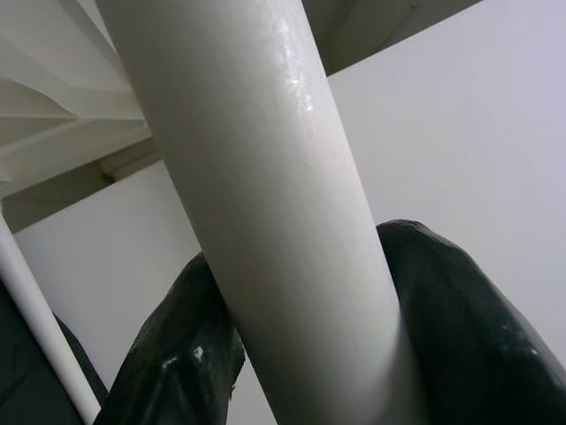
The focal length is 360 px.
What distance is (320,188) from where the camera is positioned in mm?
62

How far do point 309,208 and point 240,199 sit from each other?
0.012 m

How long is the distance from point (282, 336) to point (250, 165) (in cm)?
3.1

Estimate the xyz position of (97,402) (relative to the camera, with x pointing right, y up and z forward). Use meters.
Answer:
(-0.291, -0.309, 0.559)

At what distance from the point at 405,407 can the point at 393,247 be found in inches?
1.18

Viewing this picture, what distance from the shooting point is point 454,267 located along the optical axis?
6.4cm

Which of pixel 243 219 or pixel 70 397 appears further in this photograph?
pixel 70 397

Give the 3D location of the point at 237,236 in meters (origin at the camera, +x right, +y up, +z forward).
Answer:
(-0.008, -0.005, 0.062)

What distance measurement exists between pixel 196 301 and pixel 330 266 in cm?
2.5

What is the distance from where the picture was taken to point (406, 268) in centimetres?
7.0

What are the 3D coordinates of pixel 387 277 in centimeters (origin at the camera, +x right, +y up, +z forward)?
(2.0, -1.4, 6.9)

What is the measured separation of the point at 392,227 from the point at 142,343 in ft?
0.177

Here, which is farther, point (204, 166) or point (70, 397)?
point (70, 397)

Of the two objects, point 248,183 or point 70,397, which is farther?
point 70,397

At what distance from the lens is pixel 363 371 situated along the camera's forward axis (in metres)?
0.063

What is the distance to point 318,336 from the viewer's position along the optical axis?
0.205 ft

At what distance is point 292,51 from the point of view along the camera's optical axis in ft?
0.200

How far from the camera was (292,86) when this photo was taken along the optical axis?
0.197 ft

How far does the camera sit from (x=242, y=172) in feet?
0.194

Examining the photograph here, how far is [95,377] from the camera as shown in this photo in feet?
1.951
